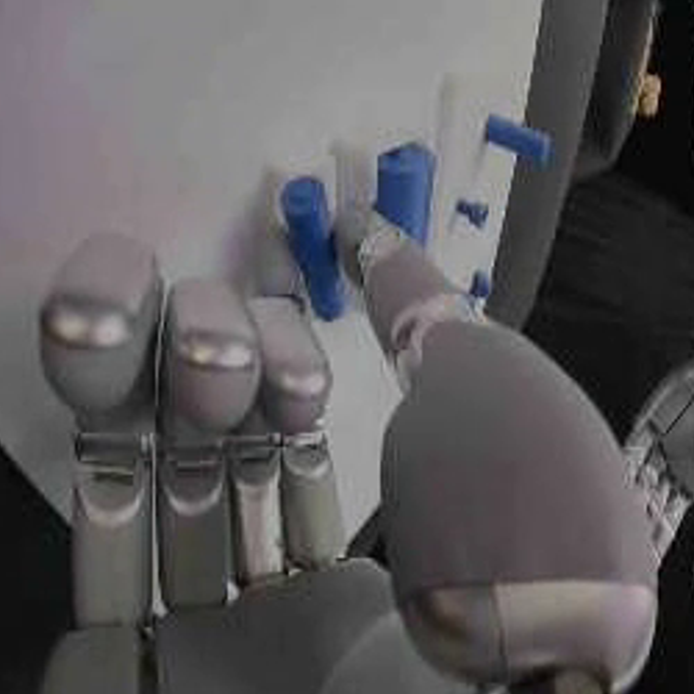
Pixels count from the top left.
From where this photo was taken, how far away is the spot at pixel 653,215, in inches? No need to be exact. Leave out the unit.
79

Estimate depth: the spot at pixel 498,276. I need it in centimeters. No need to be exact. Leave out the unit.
43

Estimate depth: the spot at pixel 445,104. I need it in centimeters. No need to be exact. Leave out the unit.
18

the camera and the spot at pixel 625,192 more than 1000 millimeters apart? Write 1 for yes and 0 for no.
1

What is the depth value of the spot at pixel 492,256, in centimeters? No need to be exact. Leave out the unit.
36

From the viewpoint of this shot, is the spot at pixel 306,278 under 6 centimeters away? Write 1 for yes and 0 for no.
0

